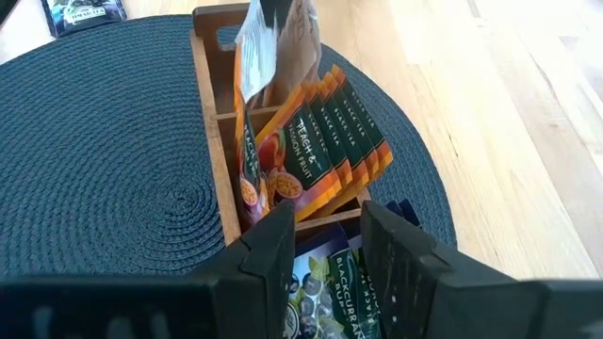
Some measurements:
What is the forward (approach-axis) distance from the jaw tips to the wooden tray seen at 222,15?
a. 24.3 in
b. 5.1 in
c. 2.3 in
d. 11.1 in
b
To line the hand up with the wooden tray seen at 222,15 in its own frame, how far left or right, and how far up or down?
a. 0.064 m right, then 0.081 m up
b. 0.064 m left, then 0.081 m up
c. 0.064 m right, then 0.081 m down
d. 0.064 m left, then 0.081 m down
b
